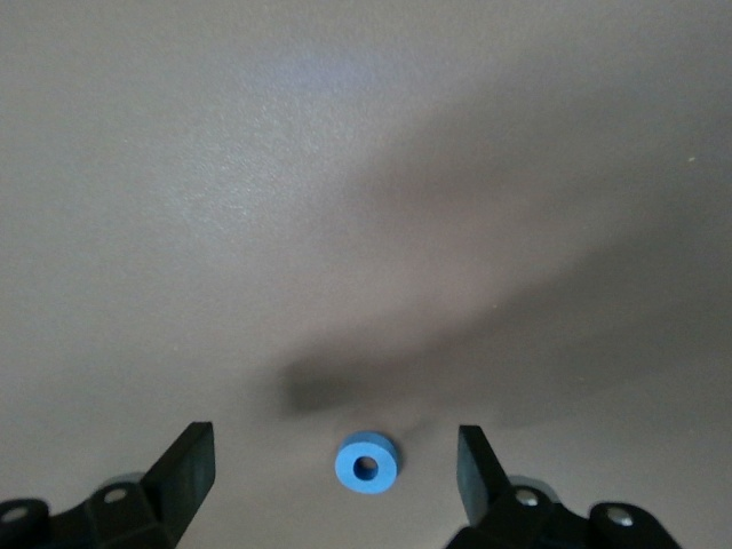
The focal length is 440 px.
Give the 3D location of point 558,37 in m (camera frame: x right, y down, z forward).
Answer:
(0.059, -0.075, 0.137)

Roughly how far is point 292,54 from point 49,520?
0.482ft

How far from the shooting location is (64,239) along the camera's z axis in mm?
176

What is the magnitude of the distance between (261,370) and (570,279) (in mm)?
123

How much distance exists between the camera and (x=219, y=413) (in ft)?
0.62

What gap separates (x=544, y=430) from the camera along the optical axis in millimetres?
172

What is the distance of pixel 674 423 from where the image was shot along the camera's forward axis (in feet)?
0.54

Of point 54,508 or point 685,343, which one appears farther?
point 54,508

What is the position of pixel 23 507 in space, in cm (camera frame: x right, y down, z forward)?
(-7.7, 5.1, 9.8)

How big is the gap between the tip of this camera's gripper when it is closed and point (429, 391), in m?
0.04

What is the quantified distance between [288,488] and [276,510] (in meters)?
0.01

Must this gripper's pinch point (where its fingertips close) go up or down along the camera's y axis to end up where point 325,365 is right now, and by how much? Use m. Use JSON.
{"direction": "up", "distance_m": 0.024}

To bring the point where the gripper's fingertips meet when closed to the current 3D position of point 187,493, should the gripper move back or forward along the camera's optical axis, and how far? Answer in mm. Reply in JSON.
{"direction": "back", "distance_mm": 38}

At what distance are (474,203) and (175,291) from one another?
0.393 ft

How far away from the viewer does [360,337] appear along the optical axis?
171mm

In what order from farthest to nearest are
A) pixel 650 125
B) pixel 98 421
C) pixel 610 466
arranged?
pixel 98 421
pixel 610 466
pixel 650 125

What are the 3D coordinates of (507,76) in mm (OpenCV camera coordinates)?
(45, -65, 142)

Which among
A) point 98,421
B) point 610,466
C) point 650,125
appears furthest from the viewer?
point 98,421

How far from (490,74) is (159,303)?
0.15 meters

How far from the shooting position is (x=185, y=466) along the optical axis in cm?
12.6

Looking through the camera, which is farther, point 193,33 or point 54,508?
point 54,508

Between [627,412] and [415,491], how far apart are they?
0.09 metres

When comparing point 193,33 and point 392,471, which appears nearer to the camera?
point 193,33

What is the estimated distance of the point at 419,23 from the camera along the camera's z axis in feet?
0.46

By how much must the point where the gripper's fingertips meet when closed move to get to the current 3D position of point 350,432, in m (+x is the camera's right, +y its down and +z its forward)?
(0.003, 0.005, 0.019)

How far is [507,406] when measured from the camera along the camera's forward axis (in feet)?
0.56

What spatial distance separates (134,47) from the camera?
0.504 feet
